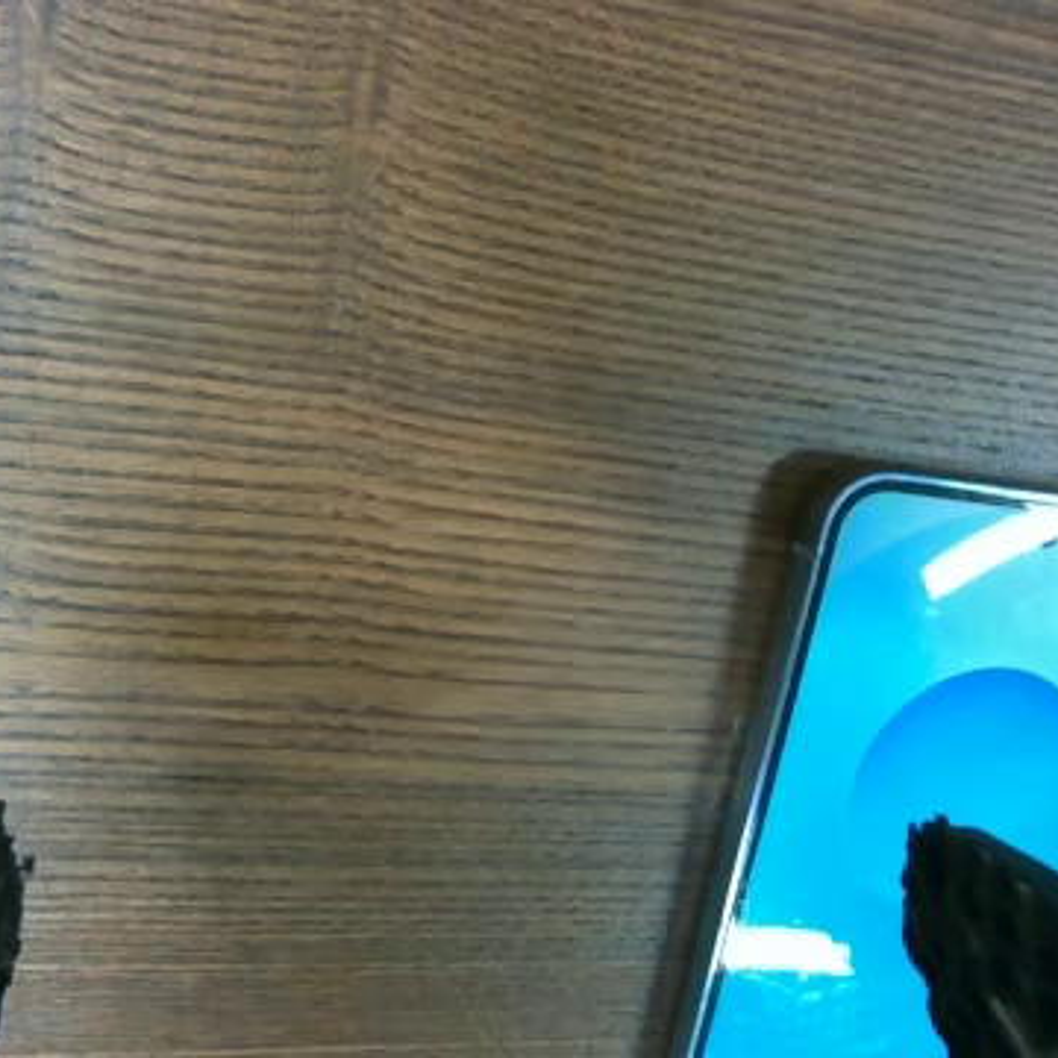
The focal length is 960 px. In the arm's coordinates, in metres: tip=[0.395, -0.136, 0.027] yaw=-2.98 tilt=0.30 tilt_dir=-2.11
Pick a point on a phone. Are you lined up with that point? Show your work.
Phone: at (1003, 612)
Where the gripper would land: (421, 713)
Gap right in the picture: about 0.084 m
Gap up in the picture: about 0.014 m
Picture right, in the arm's axes = (cos(yaw), sin(yaw)) = (cos(-2.98), sin(-2.98)) = (-0.987, -0.161)
Picture up, in the arm's axes = (-sin(yaw), cos(yaw)) = (0.161, -0.987)
Move = gap right * picture right + gap up * picture up = 0.084 * (-0.987, -0.161) + 0.014 * (0.161, -0.987) = (-0.081, -0.027) m
Goal = tip + move = (0.395, -0.136) + (-0.081, -0.027) = (0.314, -0.163) m
Distance to move = sqrt((-0.081)^2 + (-0.027)^2) = 0.085 m
Lined up (within 0.02 m)? 0.085 >= 0.02, so no
